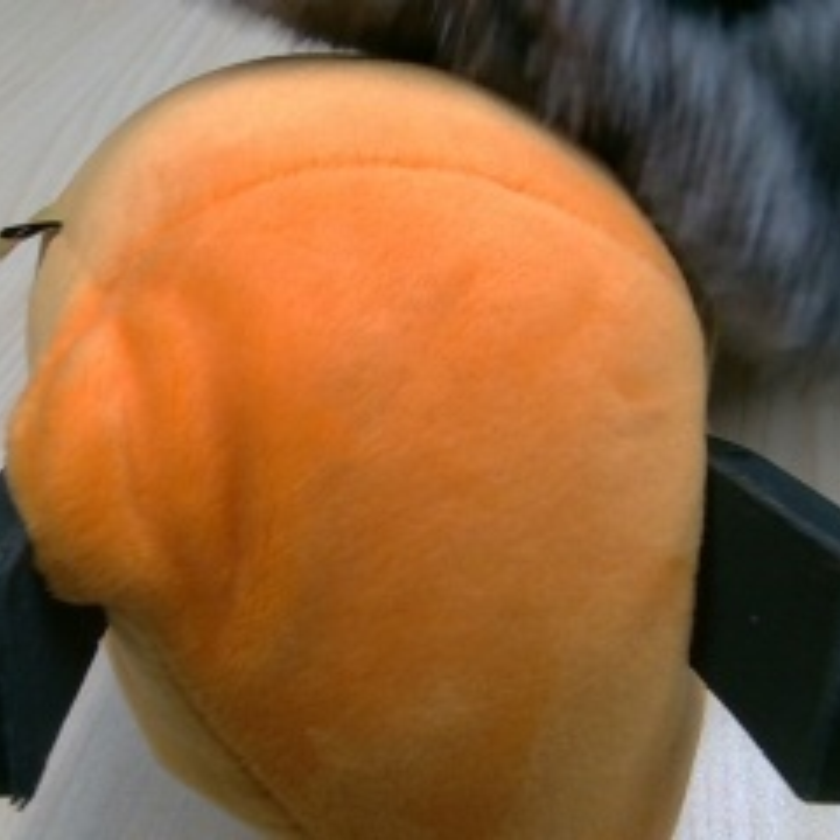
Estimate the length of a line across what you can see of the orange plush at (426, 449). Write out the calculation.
True size: about 6.7 cm
Edges: (12, 440), (701, 455)
Apparent size = sqrt((701 - 12)^2 + (455 - 440)^2) = 689 px
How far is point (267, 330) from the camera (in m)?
0.065
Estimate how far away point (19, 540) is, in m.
0.072
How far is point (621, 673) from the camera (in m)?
0.073
